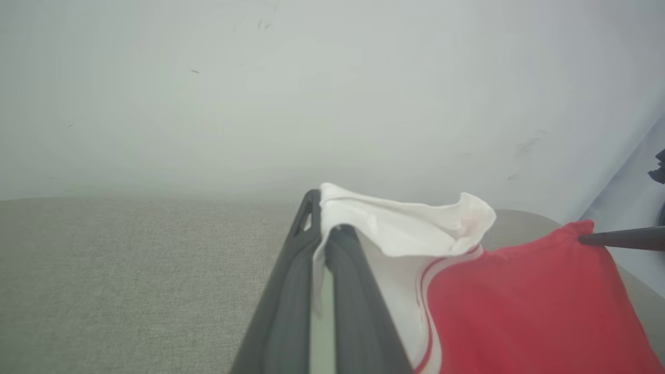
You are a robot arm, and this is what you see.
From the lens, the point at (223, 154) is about 20 inches away.
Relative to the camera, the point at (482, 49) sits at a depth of 21 inches.
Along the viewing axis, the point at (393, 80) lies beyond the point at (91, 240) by 10 inches.
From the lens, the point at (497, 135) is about 26 inches away.
